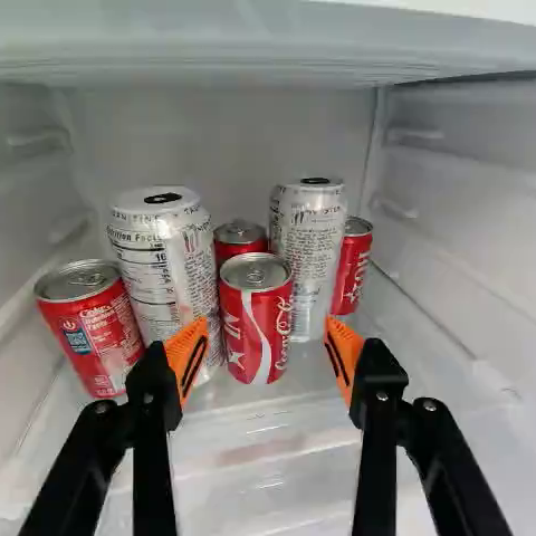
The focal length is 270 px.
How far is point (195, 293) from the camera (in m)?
0.184
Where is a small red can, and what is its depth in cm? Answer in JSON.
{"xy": [256, 322], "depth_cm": 19.1}
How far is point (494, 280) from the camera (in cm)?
23.2
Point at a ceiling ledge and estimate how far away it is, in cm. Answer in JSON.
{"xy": [233, 45], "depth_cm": 9.6}
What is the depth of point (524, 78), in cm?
18.6
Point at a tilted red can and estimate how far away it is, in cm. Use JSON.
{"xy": [96, 341], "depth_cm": 18.6}
